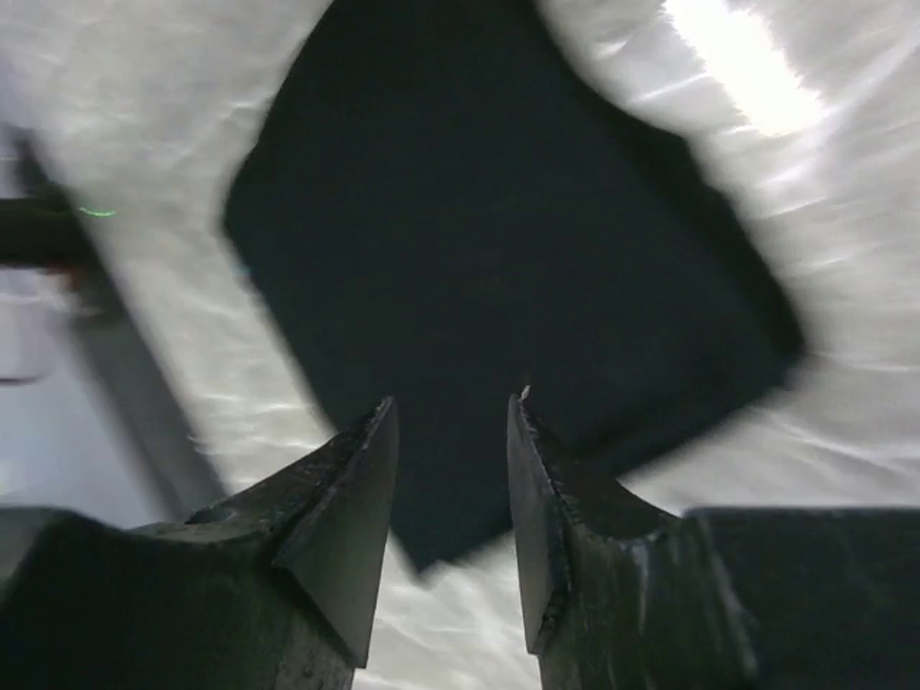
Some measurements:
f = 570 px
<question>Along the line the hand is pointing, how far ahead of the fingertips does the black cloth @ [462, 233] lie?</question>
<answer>0.145 m forward.</answer>
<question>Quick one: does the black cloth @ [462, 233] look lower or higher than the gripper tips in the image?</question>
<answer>Higher.</answer>
